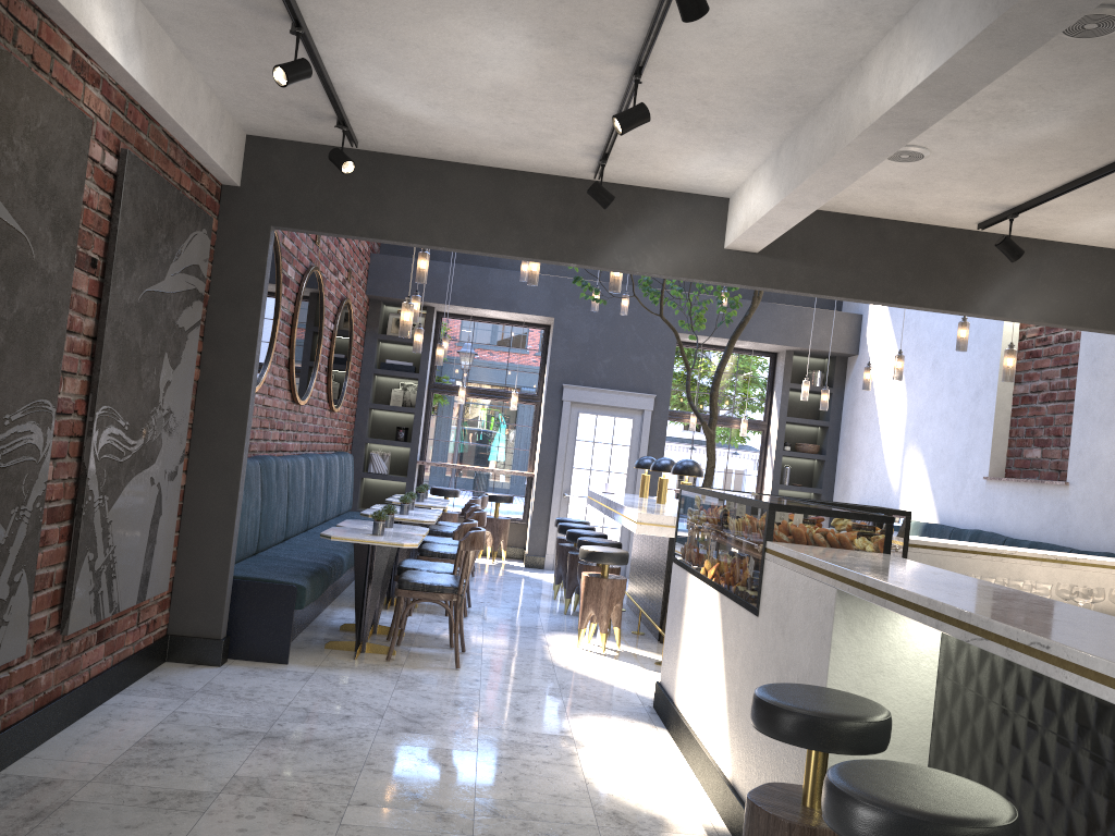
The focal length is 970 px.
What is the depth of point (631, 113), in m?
3.885
